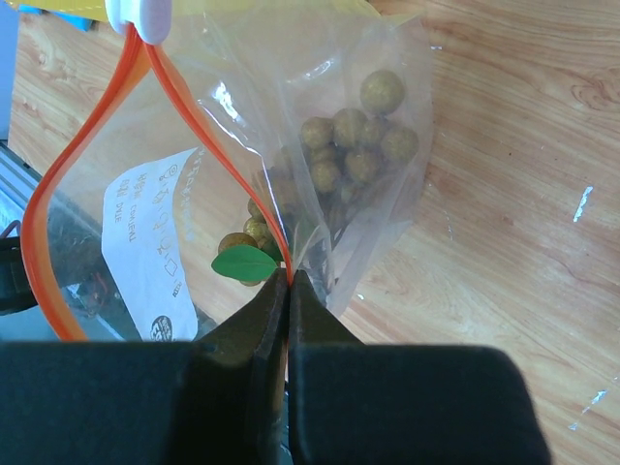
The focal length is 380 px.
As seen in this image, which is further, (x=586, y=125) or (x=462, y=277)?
(x=462, y=277)

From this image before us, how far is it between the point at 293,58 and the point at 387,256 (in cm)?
19.8

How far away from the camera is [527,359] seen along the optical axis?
292 mm

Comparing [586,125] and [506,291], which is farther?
[506,291]

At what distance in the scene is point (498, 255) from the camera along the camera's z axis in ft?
0.953

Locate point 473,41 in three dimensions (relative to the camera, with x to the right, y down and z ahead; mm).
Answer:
(123, -139, 275)

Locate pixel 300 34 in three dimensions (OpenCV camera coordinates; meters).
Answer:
(-0.006, -0.174, 0.334)

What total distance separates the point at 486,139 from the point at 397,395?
293 millimetres

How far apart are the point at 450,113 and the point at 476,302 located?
15.2cm

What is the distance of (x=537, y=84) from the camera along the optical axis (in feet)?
0.856

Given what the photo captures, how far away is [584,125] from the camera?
252mm

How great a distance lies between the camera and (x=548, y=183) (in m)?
0.267

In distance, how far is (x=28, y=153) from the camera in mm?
583

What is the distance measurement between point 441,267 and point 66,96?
53.3cm

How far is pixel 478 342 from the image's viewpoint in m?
0.308

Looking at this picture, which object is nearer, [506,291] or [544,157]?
[544,157]

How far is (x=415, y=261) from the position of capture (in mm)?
322
